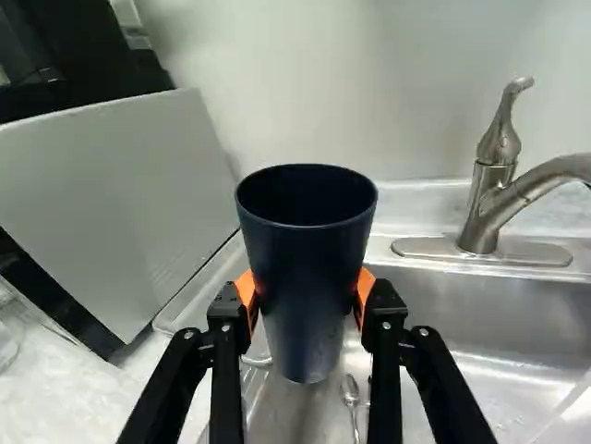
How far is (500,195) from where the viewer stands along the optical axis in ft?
0.92

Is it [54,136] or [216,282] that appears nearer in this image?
[54,136]

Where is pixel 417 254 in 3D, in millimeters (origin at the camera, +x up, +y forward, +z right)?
(-44, 387, 201)

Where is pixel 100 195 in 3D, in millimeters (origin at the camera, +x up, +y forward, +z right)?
(44, 282, -262)

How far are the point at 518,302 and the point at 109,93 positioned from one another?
2.246ft

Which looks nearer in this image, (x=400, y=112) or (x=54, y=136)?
(x=54, y=136)

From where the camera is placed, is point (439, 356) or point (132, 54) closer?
point (439, 356)

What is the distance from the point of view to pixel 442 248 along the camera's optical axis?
383 millimetres

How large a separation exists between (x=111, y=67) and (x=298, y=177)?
37.0cm

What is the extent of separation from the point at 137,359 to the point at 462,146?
667mm

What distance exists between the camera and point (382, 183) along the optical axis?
457 millimetres

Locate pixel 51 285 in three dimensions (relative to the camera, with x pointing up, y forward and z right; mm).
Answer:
(-65, 248, -293)

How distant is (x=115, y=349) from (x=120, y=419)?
0.10m

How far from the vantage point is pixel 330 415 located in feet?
1.25

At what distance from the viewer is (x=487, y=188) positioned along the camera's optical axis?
0.30 m

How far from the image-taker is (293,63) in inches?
15.73

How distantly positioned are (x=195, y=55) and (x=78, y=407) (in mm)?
648

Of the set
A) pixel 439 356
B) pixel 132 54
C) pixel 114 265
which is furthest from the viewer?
pixel 132 54

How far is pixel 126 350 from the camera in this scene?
1.225ft

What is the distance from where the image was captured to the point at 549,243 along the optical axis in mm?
355

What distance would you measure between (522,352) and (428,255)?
234 mm

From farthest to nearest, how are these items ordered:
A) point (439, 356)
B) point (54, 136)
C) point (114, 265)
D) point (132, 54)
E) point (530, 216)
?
point (530, 216) → point (132, 54) → point (114, 265) → point (54, 136) → point (439, 356)

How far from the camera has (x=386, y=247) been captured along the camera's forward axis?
0.43 meters
